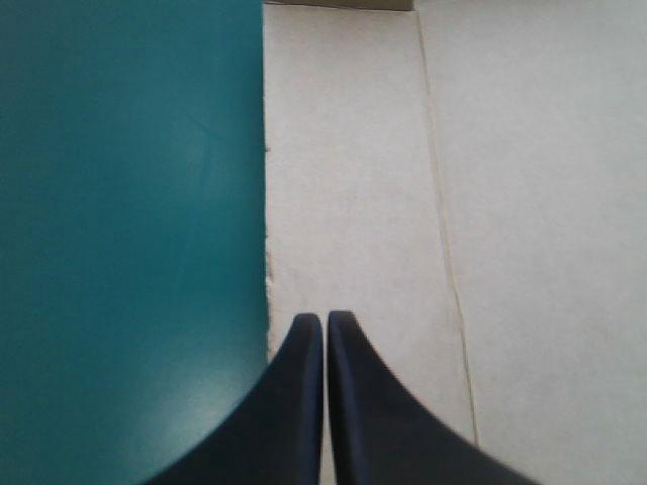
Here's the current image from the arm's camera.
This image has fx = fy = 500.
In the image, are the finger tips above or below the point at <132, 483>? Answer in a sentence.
The finger tips appear above the point at <132, 483> in the image.
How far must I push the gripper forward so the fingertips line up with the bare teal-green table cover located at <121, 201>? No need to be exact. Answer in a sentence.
The forward offset of the bare teal-green table cover located at <121, 201> from the gripper's fingertips along the gripper's pointing direction is 20 centimetres.
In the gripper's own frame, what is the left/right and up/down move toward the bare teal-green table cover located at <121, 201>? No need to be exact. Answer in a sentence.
The alignment correction needed for the bare teal-green table cover located at <121, 201> in gripper coordinates is 12 centimetres to the left and 3 centimetres down.
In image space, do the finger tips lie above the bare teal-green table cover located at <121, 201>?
No.
